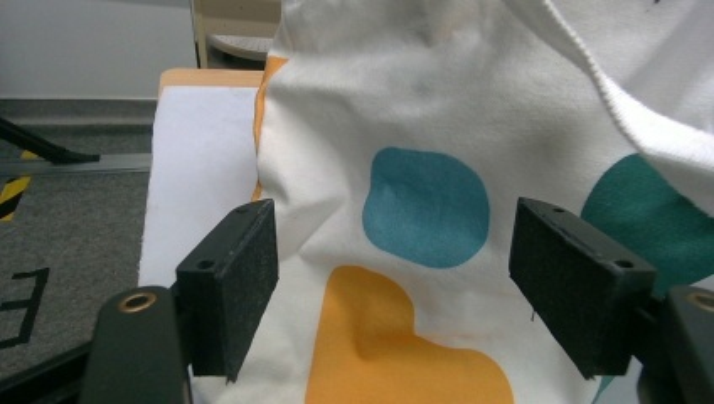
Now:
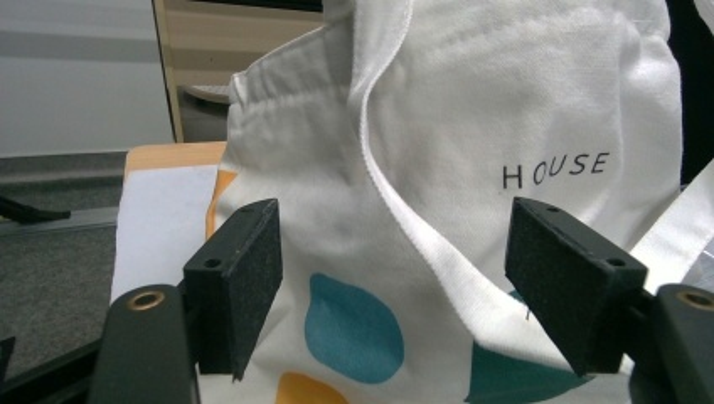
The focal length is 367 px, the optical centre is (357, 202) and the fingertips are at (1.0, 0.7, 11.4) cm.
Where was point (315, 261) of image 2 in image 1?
[386, 130]
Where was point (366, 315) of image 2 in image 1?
[442, 191]
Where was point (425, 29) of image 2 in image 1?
out of view
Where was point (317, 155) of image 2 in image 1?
[391, 17]
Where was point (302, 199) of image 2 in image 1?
[371, 67]
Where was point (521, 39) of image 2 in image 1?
out of view
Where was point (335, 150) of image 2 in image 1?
[416, 5]
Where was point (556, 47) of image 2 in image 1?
out of view
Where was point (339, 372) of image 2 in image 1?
[404, 259]
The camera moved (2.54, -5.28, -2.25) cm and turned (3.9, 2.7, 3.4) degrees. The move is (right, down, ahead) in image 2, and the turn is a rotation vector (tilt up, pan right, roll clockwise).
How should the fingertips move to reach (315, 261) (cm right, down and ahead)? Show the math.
In image 1: (386, 130)
Lens distortion: small
Without the rotation = (386, 130) rotated by (-3.9, -2.7, -3.4) degrees = (365, 155)
Parallax in y = 155 − 261 = -106 px
Pixels from centre = 155 − 202 = -47 px
Depth = (focal length × move down − pixels from centre × move ahead) / parallax = (367 × (-5.28) − (-47) × (-2.25)) / (-106) = (-1937.76 − 105.75) / (-106) = -2043.51 / (-106) = 19.3 cm
Right of the camera = (x − centre x) × depth / focal length = (315 − 357) × 19.3 / 367 = -2.2 cm
Down from the camera = (y − centre y) × depth / focal length = (261 − 202) × 19.3 / 367 = 3.1 cm
From the fingertips = (right, down, depth) − fingertips = (-2.2, 3.1, 19.3) − (1.0, 0.7, 11.4) = (-3.2, 2.4, 7.9) cm
Would closing now pinch that exact spot? no
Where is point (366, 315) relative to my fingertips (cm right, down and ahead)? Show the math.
In image 1: (442, 191)
Lens distortion: small
Without the rotation = (442, 191) rotated by (-3.9, -2.7, -3.4) degrees = (424, 212)
Parallax in y = 212 − 315 = -103 px
Pixels from centre = 212 − 202 = 10 px
Depth = (focal length × move down − pixels from centre × move ahead) / parallax = (367 × (-5.28) − 10 × (-2.25)) / (-103) = (-1937.76 − (-22.5)) / (-103) = -1915.26 / (-103) = 18.6 cm
Right of the camera = (x − centre x) × depth / focal length = (366 − 357) × 18.6 / 367 = 0.5 cm
Down from the camera = (y − centre y) × depth / focal length = (315 − 202) × 18.6 / 367 = 5.7 cm
From the fingertips = (right, down, depth) − fingertips = (0.5, 5.7, 18.6) − (1.0, 0.7, 11.4) = (-0.5, 5.0, 7.2) cm
Would closing now pinch that exact spot? no
